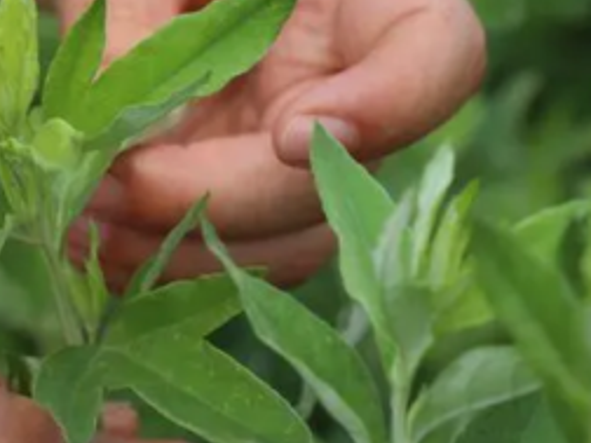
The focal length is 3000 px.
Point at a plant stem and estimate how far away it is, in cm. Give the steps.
Pixel: (62, 296)
Endpoints: (48, 244), (76, 343)
Span in the image = √((76 - 48)² + (343 - 244)²) = 103 px
True span ≈ 1.7 cm
Depth = focal length · true span / span in the image = 3000 · 1.7 / 103 = 49.5 cm
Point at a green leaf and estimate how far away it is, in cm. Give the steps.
Pixel: (174, 373)
Endpoints: (55, 355), (308, 432)
Span in the image = √((308 - 55)² + (432 - 355)²) = 264 px
True span ≈ 4.1 cm
Depth = focal length · true span / span in the image = 3000 · 4.1 / 264 = 46.6 cm
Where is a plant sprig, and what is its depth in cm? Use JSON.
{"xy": [50, 179], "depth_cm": 47.0}
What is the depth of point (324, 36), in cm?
61.5
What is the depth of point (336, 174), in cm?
46.5
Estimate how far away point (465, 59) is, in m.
0.59
